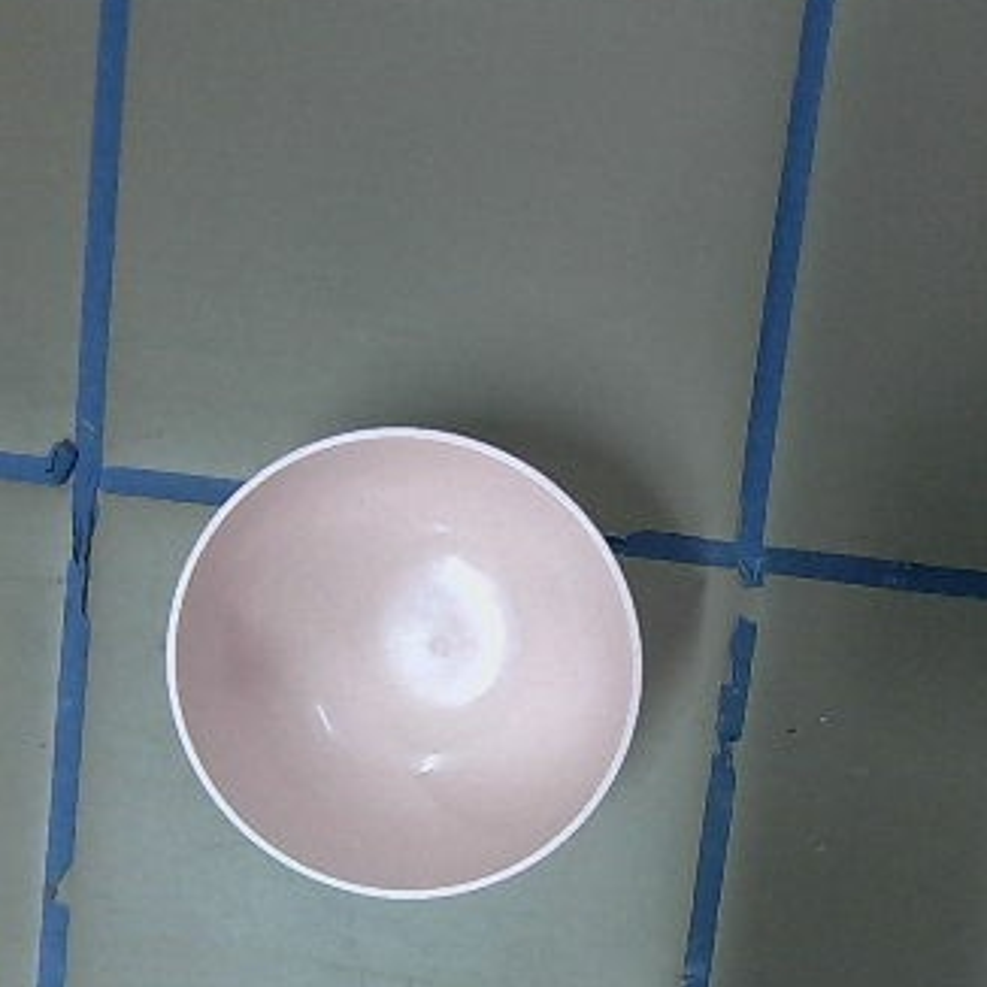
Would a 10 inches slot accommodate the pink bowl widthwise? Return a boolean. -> True
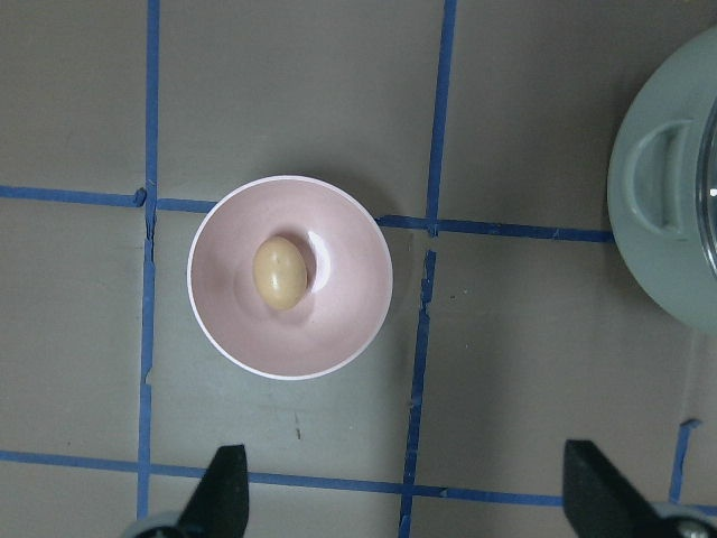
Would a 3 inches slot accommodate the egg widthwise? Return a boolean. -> True
